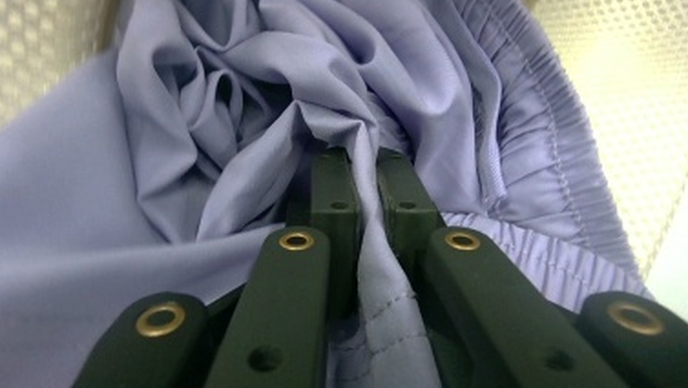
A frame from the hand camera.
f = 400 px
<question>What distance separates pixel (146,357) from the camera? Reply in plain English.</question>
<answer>Seen from the camera, pixel (146,357) lies at a depth of 5.0 cm.</answer>
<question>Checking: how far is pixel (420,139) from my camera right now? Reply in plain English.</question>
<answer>Pixel (420,139) has a depth from the camera of 11.3 cm.</answer>
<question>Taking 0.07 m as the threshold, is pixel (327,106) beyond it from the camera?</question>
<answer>yes</answer>
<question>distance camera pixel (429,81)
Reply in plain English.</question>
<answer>The estimated depth of pixel (429,81) from the camera is 11.5 cm.</answer>
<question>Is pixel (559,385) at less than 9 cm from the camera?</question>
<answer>yes</answer>
